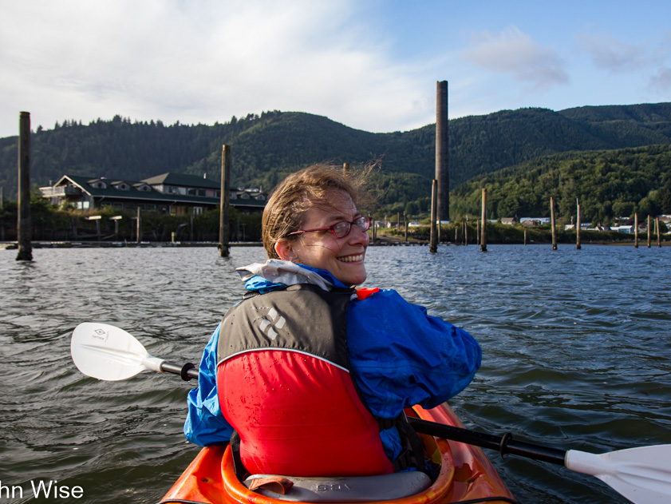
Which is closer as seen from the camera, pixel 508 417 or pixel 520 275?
pixel 508 417

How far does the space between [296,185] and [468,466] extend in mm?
1511

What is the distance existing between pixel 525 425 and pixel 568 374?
1.53 metres

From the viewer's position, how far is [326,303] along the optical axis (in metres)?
1.58

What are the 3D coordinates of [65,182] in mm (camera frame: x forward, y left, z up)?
(52508, 30008, 7720)

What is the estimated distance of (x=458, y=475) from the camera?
6.99 ft

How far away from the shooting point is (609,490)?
2.82 m

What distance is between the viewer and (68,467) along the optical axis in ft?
9.50

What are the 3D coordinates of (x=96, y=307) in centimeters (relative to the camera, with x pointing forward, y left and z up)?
(860, 436, -100)

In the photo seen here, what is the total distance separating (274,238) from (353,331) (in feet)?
2.08

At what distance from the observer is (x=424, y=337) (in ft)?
5.32

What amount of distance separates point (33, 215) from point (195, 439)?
158 feet

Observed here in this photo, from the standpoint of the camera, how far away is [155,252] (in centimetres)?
3083

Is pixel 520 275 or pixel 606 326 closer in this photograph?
pixel 606 326

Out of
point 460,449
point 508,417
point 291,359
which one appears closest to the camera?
point 291,359

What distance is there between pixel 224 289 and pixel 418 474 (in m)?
9.92

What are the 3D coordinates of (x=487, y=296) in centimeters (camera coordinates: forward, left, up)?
(1071, -340, -100)

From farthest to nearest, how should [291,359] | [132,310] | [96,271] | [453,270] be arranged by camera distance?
[453,270] > [96,271] > [132,310] > [291,359]

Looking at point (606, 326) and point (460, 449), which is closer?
point (460, 449)

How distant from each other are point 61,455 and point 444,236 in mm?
78438

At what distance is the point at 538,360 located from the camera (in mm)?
5365

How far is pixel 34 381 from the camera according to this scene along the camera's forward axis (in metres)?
4.50

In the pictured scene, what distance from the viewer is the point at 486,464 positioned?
7.56 ft
